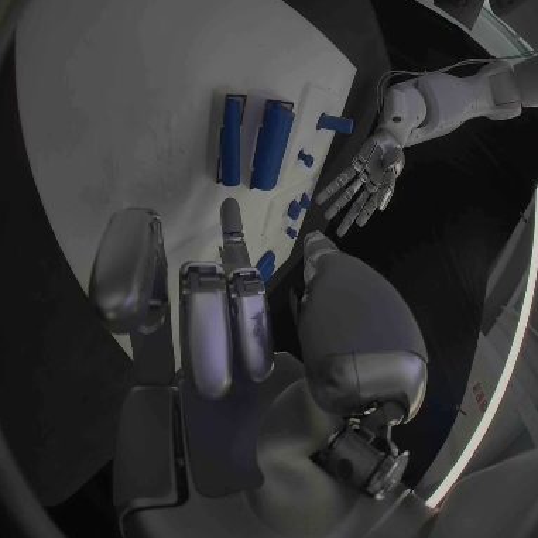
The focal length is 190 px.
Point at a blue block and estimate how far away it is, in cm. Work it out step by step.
Position in the image: (273, 139)
Endpoints: (257, 142), (285, 150)
Span in the image = √((285 - 257)² + (150 - 142)²) = 29 px
Physical span ≈ 2.6 cm
Distance = focal length × physical span / span in the image = 190 × 2.6 / 29 = 17.0 cm
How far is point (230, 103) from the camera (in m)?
0.125
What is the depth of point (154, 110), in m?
0.095
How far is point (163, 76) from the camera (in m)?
0.087
